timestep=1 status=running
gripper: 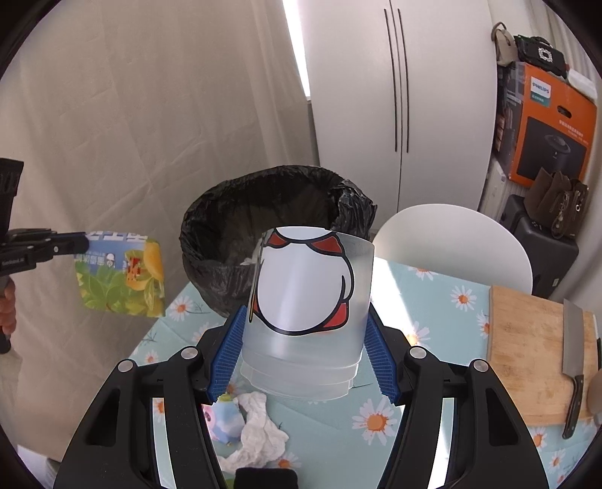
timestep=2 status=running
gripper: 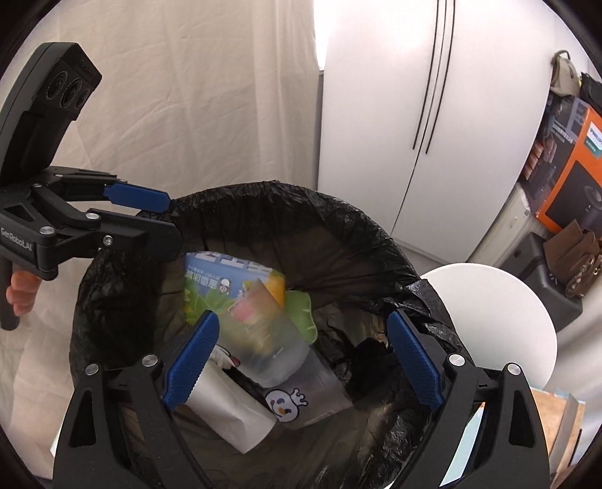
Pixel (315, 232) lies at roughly 199 millimetres from the camera.
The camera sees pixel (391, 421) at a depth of 83 millimetres.
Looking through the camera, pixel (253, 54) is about 481 millimetres away.
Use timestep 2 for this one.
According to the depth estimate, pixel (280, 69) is 610 millimetres from the camera.
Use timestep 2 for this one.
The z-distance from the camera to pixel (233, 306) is 206 millimetres.
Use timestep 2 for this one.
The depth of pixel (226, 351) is 197 millimetres.
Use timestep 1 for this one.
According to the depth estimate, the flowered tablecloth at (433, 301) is 343 millimetres from the camera.
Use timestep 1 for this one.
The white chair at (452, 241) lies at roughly 413 millimetres from the camera.
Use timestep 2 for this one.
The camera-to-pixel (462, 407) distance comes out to 43 millimetres.
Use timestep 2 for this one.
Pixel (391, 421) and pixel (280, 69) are 883 millimetres apart.
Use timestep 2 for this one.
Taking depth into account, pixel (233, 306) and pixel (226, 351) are 46 millimetres apart.
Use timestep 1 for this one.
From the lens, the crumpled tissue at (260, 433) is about 230 millimetres away.
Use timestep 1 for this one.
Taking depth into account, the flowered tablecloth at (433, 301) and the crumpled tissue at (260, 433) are 338 millimetres apart.
